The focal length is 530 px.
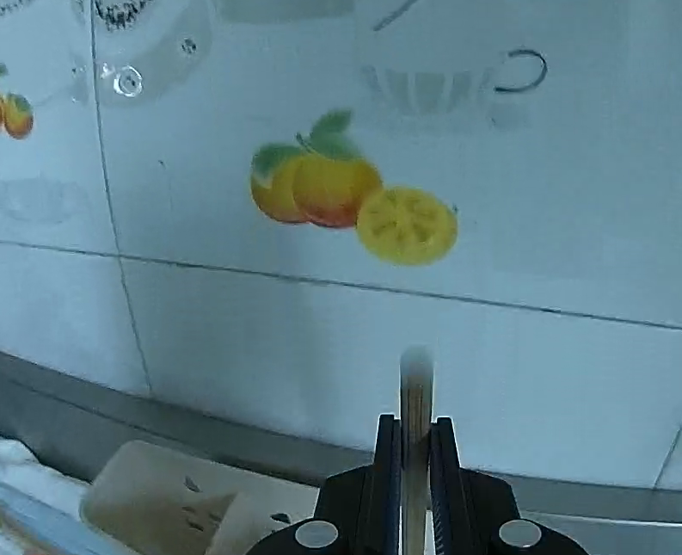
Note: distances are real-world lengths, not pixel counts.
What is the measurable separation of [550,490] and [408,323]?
0.423ft

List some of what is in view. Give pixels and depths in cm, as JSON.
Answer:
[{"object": "glossy white tiled wall", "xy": [582, 77], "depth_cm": 18.4}]

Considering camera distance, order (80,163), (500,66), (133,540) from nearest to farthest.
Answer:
1. (500,66)
2. (133,540)
3. (80,163)

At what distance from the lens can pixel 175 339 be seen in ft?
1.038

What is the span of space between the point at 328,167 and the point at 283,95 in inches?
1.54

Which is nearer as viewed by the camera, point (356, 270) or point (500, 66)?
point (500, 66)

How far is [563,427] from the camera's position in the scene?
254 millimetres

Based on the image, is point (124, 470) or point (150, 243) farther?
point (150, 243)

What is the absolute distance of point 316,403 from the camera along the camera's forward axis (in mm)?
301

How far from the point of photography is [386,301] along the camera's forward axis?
25.6cm

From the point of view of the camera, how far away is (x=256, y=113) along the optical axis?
0.237 metres

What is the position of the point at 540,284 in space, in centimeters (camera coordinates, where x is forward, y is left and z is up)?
(22.7, -8.9, -0.3)

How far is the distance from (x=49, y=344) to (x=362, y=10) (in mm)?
334

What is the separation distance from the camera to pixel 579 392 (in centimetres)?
24.3

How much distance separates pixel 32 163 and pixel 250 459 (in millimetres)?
236

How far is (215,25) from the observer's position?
224 mm

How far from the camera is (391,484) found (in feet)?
0.306

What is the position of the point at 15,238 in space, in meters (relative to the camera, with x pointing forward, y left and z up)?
(0.334, 0.239, 0.030)
